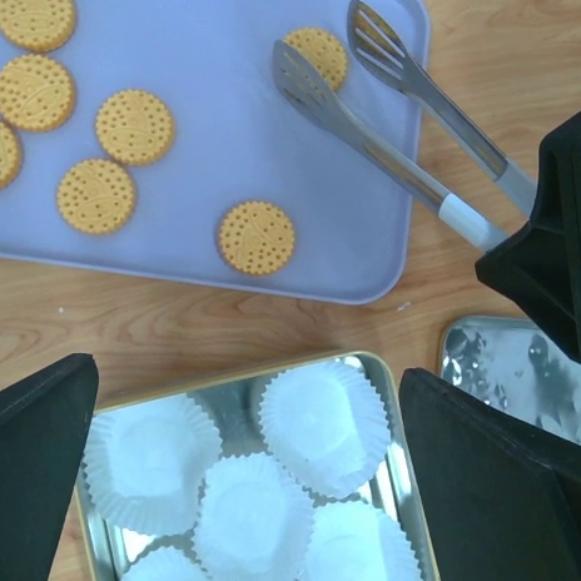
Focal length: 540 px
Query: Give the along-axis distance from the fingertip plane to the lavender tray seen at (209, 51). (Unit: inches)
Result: 11 in
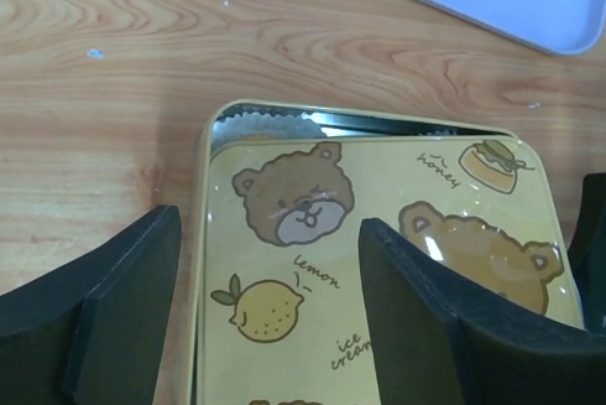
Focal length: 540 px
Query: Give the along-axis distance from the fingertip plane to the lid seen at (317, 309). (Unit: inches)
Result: 1 in
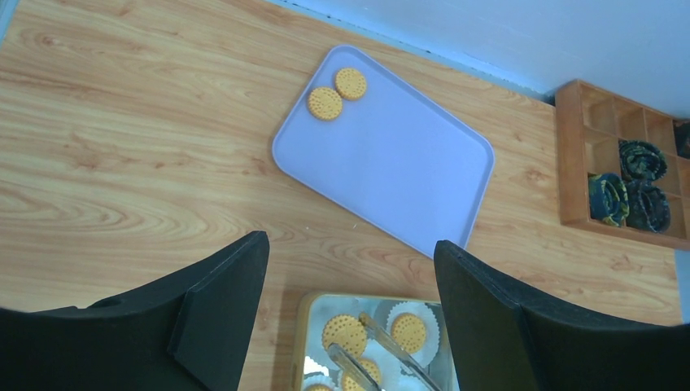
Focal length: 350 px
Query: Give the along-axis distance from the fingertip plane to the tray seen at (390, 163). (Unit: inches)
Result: 11 in
